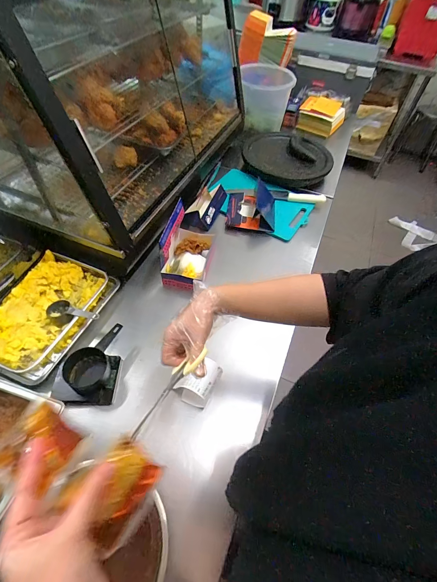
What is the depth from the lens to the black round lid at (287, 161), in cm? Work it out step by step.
Opposite edges: (243, 145), (328, 174)
Physical span across the view ≈ 35.8 cm
Apparent span = sqrt((328 - 243)^2 + (174 - 145)^2) = 90 px
Focal length ≈ 290 px
Distance = focal length * physical span / apparent span = 290 * 35.8 / 90 = 115.4 cm
